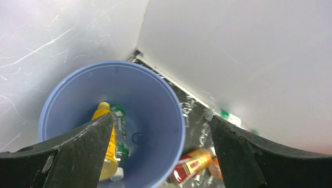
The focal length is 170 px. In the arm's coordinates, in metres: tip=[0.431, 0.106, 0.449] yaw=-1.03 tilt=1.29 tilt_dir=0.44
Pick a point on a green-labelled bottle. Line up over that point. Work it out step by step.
Green-labelled bottle: pixel (122, 135)
Where the gripper would land: (122, 148)
Error right in the image ~ 0.000 m
Error up in the image ~ 0.035 m
Image right, in the arm's axes = (cos(yaw), sin(yaw)) = (cos(-1.03), sin(-1.03)) = (0.515, -0.857)
Image up, in the arm's axes = (-sin(yaw), cos(yaw)) = (0.857, 0.515)
Move = error right * image right + error up * image up = 0.000 * (0.515, -0.857) + 0.035 * (0.857, 0.515) = (0.030, 0.018) m
Target = tip + move = (0.431, 0.106) + (0.030, 0.018) = (0.461, 0.124) m
Distance to move = sqrt(0.030**2 + 0.018**2) = 0.035 m
Lined up to begin with (within 0.02 m)? 0.035 >= 0.02, so no
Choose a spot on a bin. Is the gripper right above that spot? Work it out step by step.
Bin: pixel (178, 113)
Where the gripper would land: (122, 148)
Error right in the image ~ 0.099 m
Error up in the image ~ 0.064 m
Image right, in the arm's axes = (cos(yaw), sin(yaw)) = (cos(-1.03), sin(-1.03)) = (0.515, -0.857)
Image up, in the arm's axes = (-sin(yaw), cos(yaw)) = (0.857, 0.515)
Move = error right * image right + error up * image up = 0.099 * (0.515, -0.857) + 0.064 * (0.857, 0.515) = (0.106, -0.052) m
Target = tip + move = (0.431, 0.106) + (0.106, -0.052) = (0.537, 0.054) m
Distance to move = sqrt(0.106**2 + (-0.052)**2) = 0.118 m
Lined up (within 0.02 m)? 0.118 >= 0.02, so no
